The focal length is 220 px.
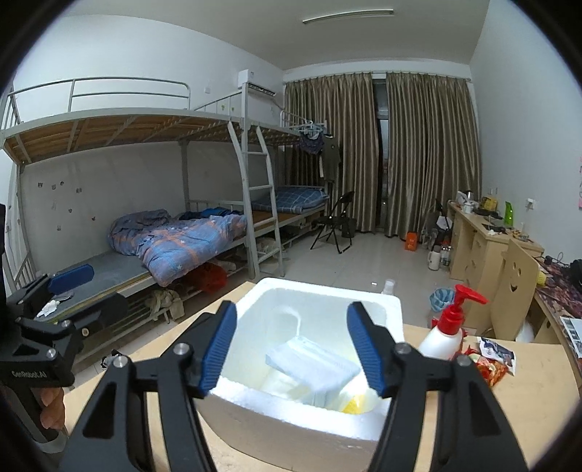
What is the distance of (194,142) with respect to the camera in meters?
2.272

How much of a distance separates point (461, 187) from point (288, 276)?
2780 mm

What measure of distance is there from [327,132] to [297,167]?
82.6 cm

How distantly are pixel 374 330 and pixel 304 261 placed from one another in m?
2.412

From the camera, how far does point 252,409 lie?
11.1 centimetres

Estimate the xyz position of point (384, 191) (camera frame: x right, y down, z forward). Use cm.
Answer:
(148.6, -89.7, 328.3)

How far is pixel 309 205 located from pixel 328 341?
2.958 m

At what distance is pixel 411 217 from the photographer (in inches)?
116.94

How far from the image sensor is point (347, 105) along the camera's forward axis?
2.951m

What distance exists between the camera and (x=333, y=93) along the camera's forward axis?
2.998 m

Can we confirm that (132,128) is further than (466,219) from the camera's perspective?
No

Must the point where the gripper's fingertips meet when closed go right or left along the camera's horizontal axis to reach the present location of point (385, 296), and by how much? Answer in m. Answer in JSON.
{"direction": "right", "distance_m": 0.106}

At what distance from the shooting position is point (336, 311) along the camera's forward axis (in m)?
0.247

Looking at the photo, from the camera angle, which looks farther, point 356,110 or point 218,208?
point 356,110

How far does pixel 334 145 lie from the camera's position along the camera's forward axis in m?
3.141

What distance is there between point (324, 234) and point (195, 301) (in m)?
2.257

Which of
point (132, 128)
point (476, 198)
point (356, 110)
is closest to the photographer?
point (132, 128)

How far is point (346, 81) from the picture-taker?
9.245 feet

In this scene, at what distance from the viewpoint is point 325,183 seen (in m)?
3.415

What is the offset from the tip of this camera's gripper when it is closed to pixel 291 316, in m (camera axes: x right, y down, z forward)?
(-0.001, 0.049, 0.139)

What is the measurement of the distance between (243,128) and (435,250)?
240.1 cm

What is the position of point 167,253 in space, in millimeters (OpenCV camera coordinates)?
(-720, 38, 1155)

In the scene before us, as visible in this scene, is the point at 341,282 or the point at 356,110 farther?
the point at 356,110

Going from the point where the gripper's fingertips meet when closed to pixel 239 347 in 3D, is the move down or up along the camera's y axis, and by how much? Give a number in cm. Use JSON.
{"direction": "down", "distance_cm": 6.5}

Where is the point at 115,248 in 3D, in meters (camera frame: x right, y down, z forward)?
(-1.500, 0.006, 1.466)

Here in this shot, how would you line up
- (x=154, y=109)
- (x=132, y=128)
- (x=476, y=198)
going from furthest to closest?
(x=476, y=198)
(x=132, y=128)
(x=154, y=109)

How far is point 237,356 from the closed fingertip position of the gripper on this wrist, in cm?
11.9
